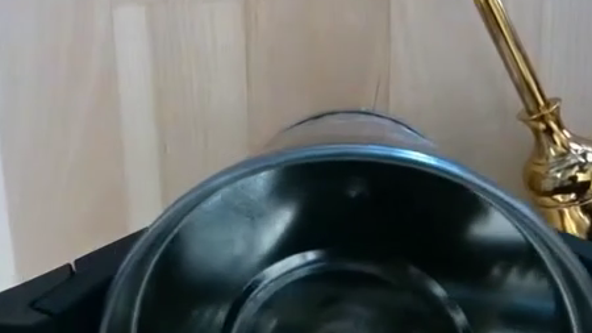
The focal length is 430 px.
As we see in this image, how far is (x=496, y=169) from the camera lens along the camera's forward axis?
0.134 meters

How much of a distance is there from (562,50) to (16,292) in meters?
0.149

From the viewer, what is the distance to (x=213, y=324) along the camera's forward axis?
0.077 m

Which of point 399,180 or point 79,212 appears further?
point 79,212

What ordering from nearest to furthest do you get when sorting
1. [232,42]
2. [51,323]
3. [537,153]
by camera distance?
[51,323] → [537,153] → [232,42]

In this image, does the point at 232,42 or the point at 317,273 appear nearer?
the point at 317,273

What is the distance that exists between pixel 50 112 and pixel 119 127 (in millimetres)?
26

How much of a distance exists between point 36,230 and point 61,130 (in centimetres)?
3.9

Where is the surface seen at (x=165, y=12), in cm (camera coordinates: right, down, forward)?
(-4.3, -5.1, 14.0)

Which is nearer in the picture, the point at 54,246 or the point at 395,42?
the point at 395,42

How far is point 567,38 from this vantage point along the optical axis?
0.412ft

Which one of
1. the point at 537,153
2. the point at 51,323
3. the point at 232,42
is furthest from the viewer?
the point at 232,42

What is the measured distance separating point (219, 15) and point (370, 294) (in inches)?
4.06

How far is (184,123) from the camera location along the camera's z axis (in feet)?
0.477

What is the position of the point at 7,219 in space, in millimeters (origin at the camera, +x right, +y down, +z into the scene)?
(-107, 19, 160)

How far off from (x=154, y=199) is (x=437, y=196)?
0.358 feet

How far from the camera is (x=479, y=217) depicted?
70mm

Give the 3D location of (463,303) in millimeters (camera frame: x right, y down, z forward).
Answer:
(30, 24, 75)

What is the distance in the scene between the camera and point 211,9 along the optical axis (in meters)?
0.138

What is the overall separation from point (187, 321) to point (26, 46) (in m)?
0.124

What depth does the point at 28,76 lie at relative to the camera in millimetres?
150

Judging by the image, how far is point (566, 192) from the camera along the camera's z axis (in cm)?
11.0

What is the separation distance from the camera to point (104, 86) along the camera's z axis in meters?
0.147
